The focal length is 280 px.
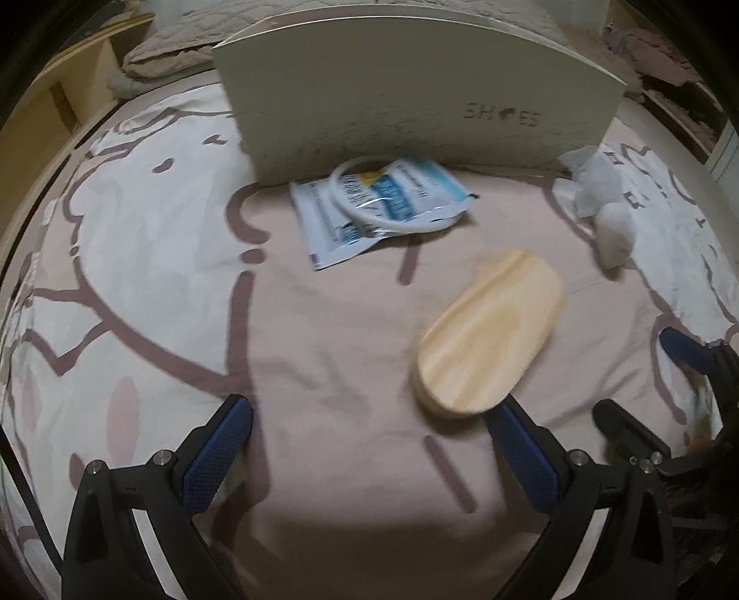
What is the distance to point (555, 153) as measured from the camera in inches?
6.83

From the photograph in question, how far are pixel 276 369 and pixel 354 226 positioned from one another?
82 mm

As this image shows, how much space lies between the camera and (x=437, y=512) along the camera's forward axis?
8.8 centimetres

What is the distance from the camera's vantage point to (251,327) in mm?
125

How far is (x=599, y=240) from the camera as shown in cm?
13.4

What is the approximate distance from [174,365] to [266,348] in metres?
0.052

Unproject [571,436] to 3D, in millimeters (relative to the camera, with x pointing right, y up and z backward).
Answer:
(93, -55, -97)

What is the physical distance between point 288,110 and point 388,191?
0.081 metres

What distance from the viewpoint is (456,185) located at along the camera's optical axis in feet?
0.499

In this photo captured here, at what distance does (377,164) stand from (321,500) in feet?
0.632

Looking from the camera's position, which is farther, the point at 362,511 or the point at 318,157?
the point at 318,157

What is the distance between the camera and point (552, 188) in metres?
0.173

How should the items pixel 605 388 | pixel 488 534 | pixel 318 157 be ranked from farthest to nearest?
pixel 318 157
pixel 605 388
pixel 488 534

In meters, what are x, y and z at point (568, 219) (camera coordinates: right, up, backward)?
(0.145, 0.070, -0.158)

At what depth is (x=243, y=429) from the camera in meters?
0.097

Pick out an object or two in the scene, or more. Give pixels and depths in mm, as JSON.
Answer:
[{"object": "cream box", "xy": [416, 105], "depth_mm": 140}, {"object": "light oval wooden block", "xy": [492, 330], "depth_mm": 99}, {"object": "blue-and-white packet", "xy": [378, 207], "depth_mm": 145}]

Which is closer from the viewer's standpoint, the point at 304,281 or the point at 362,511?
the point at 362,511

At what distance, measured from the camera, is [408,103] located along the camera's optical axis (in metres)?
0.138
